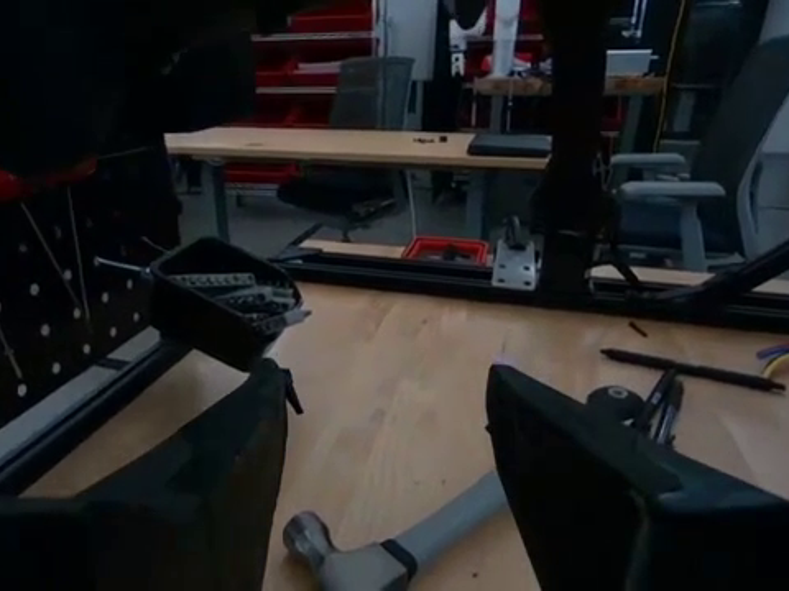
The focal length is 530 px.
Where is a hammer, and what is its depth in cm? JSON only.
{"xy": [377, 567], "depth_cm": 27.9}
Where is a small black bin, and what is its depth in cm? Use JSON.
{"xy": [194, 320], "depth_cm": 41.8}
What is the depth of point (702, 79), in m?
3.64
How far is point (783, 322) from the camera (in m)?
0.55
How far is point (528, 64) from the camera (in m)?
2.38
